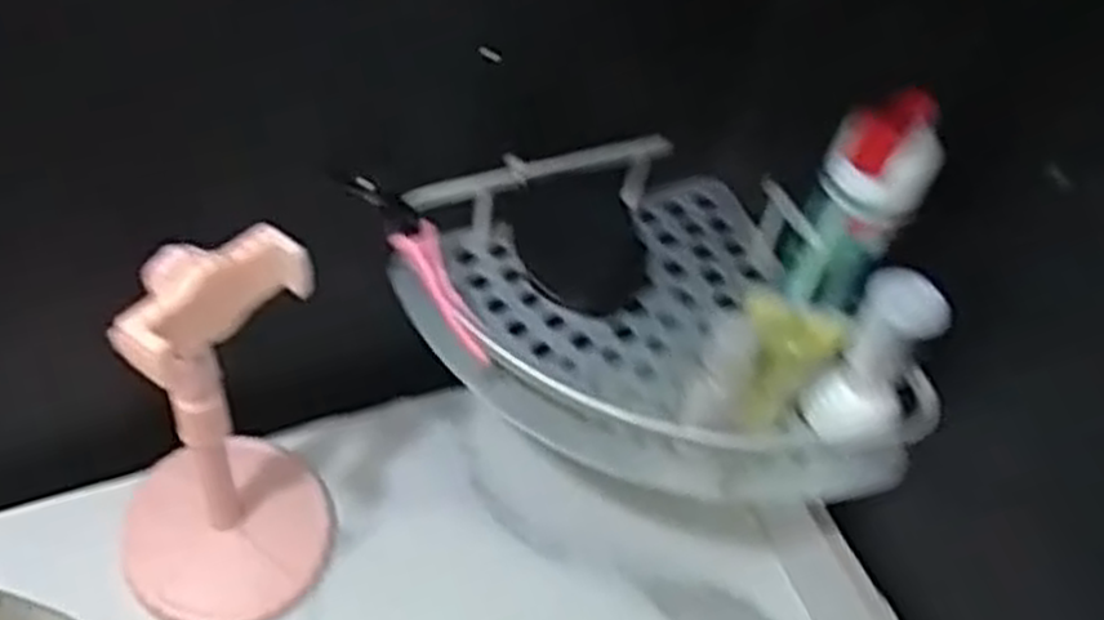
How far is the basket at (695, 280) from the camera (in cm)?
53.5
